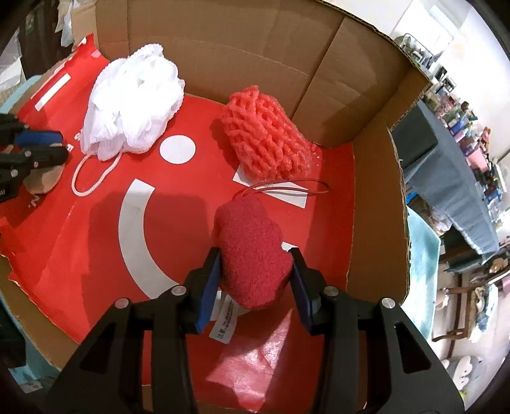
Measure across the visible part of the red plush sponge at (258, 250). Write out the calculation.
Physical size ≈ 3.4 cm
Edges: (221, 254), (282, 249)
Apparent size = √((282 − 221)² + (254 − 249)²) = 61 px
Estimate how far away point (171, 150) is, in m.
0.15
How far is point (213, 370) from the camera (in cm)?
9.0
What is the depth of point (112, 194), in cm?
12.1
